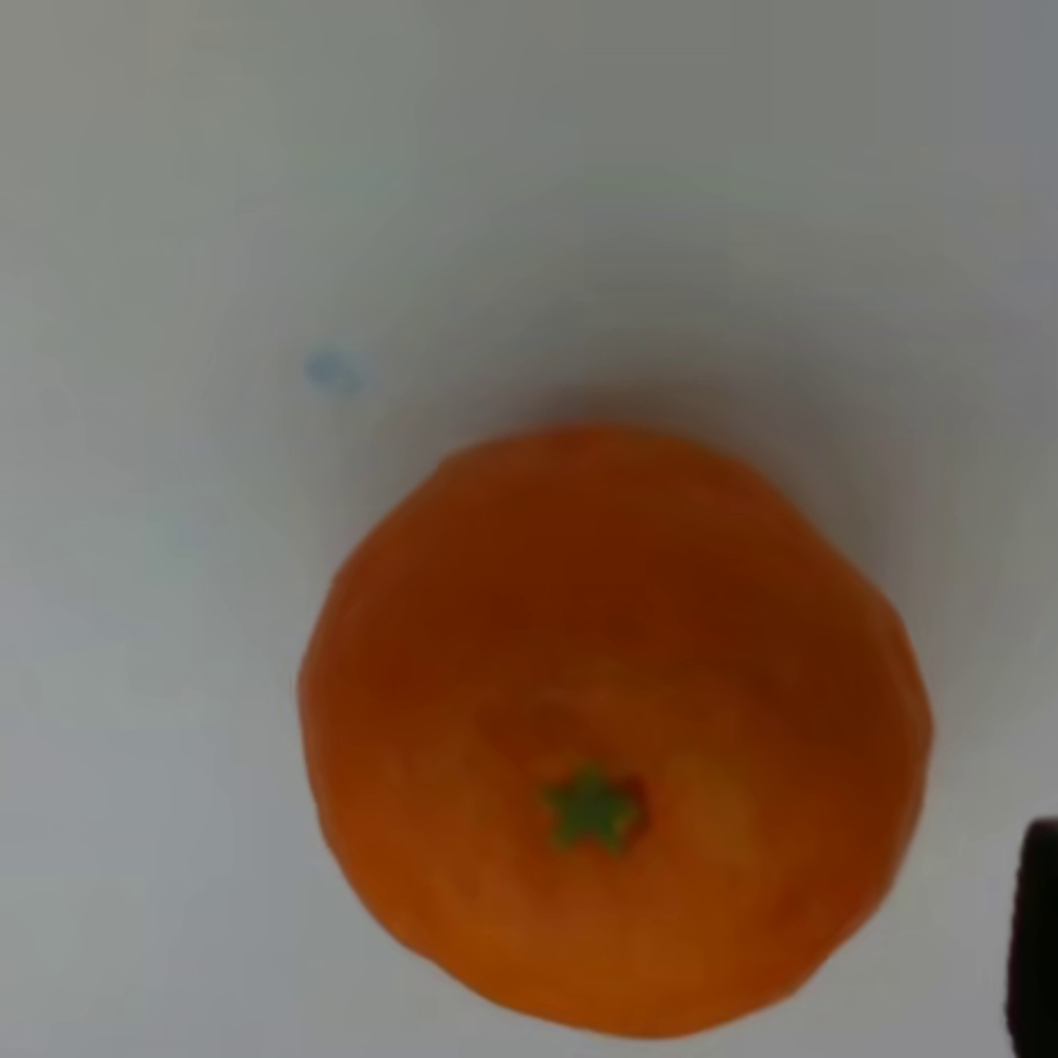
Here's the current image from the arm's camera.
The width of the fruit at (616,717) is 6.9 centimeters.
